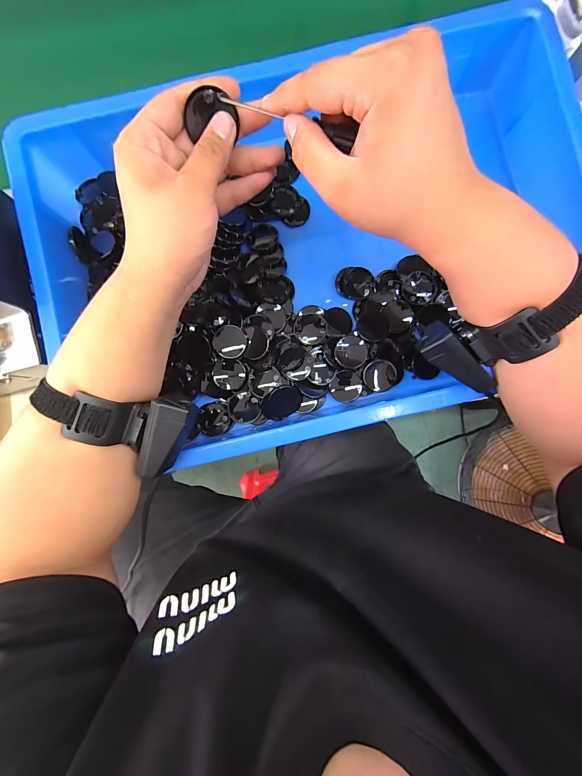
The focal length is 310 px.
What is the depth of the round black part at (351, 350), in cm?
35.4
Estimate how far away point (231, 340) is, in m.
0.35
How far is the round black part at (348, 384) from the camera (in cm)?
36.2
